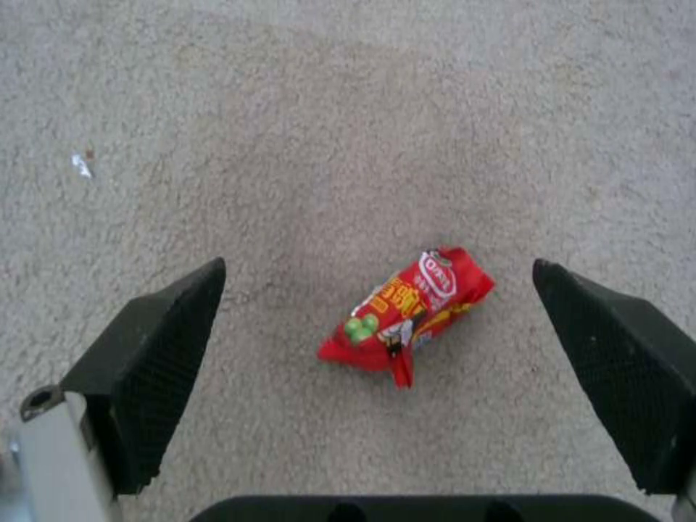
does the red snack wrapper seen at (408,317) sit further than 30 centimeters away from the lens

No.

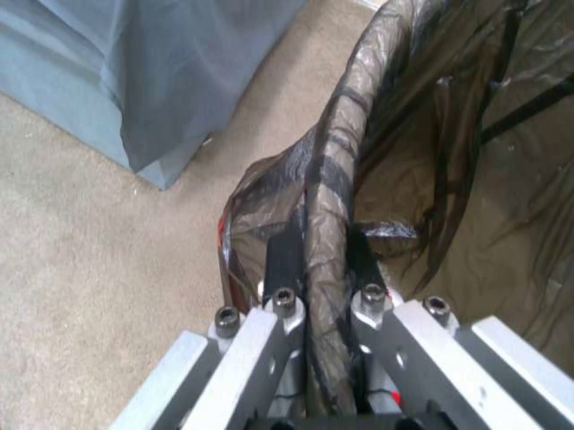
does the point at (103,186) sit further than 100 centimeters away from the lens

No.

